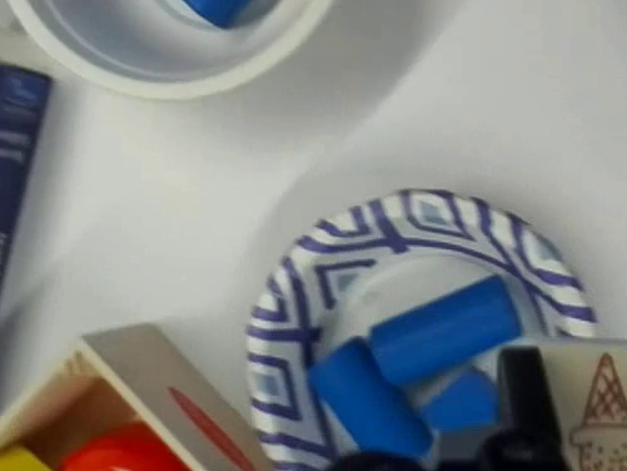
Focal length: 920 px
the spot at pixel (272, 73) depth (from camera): 44 cm
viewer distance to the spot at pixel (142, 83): 40 cm
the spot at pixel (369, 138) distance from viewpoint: 42 cm
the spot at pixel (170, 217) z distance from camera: 45 cm
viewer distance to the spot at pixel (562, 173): 40 cm
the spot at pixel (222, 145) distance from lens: 44 cm
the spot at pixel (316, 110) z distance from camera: 43 cm
